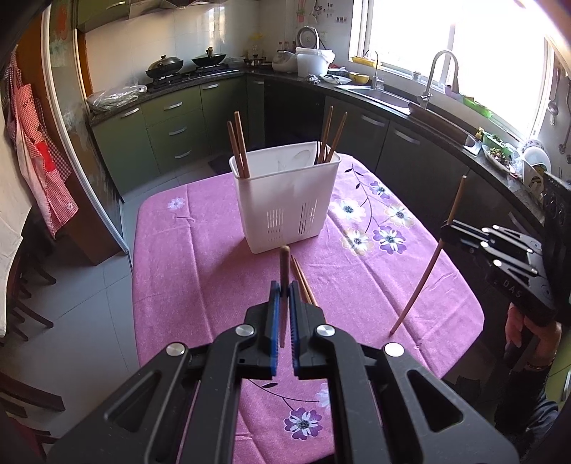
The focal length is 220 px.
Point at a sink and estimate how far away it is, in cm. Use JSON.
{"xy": [378, 95], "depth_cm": 109.5}
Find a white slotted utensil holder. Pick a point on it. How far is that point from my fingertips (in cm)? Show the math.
Where the fingertips would meet: pixel (282, 291), depth ~ 13.1 cm
White slotted utensil holder: pixel (286, 200), depth ~ 29.4 cm
Forward = object depth - fingertip depth = 29.4 - 13.1 = 16.3 cm
Right of the fingertips ~ 0.5 cm
Down from the fingertips ~ -8.0 cm
Distance = sqrt(forward**2 + right**2 + down**2) = sqrt(16.3**2 + 0.5**2 + (-8.0)**2) = 18.2 cm
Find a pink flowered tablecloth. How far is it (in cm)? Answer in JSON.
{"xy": [186, 264], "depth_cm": 34.9}
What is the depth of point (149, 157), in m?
1.441
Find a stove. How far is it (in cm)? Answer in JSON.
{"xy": [189, 74], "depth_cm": 135.9}
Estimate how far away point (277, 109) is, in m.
1.377
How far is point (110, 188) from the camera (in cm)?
128.6
